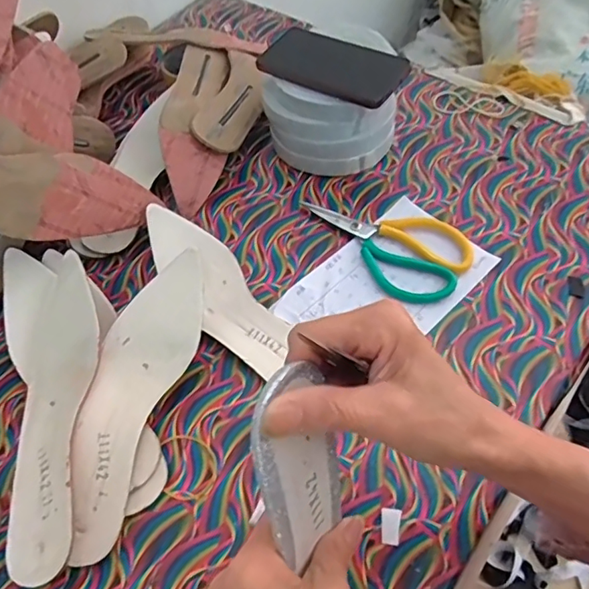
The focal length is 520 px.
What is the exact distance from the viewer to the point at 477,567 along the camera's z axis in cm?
98.6

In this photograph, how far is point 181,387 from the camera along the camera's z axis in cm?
48.7

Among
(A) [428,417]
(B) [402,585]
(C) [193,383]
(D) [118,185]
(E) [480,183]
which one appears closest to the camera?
(A) [428,417]

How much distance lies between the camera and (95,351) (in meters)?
0.454

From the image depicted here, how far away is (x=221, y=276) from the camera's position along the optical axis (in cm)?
54.5

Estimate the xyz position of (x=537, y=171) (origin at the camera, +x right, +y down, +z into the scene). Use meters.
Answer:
(0.281, -0.142, 0.608)

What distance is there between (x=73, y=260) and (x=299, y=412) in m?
0.350

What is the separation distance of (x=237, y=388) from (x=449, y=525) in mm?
209

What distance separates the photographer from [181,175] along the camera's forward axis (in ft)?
1.990

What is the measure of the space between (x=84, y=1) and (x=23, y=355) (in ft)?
1.778

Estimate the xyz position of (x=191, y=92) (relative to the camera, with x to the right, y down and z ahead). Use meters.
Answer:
(-0.128, -0.252, 0.655)

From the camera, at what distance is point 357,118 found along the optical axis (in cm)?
58.3

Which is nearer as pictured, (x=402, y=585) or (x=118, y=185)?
(x=402, y=585)

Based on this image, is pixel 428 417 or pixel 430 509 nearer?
pixel 428 417

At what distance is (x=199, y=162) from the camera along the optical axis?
0.615 meters

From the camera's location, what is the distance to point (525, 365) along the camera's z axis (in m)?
0.470

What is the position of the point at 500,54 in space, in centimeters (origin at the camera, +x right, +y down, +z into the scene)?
(45.3, -52.7, 115.2)

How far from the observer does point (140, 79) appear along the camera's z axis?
785 mm

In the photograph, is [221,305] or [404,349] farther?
[221,305]

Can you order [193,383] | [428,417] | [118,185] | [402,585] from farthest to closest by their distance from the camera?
1. [118,185]
2. [193,383]
3. [402,585]
4. [428,417]

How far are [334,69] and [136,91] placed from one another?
0.339 m

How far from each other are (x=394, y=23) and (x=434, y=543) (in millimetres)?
1508

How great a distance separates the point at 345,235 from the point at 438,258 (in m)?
0.102
